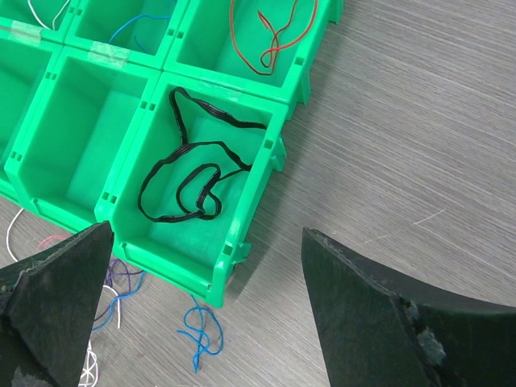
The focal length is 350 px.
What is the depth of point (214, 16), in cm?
34.1
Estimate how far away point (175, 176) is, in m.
0.38
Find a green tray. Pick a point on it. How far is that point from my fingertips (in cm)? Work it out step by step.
Where the fingertips would meet: pixel (204, 234), depth ≈ 14.9 cm
Green tray: pixel (189, 251), depth ≈ 36.1 cm
Forward = object depth − fingertip depth = 36.1 − 14.9 = 21.2 cm
Right of the fingertips ≈ -2.0 cm
Down from the fingertips ≈ 4.2 cm
Straight-line distance = √(forward² + right² + down²) = √(21.2² + (-2.0)² + 4.2²) = 21.7 cm
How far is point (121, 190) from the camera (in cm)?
30.6
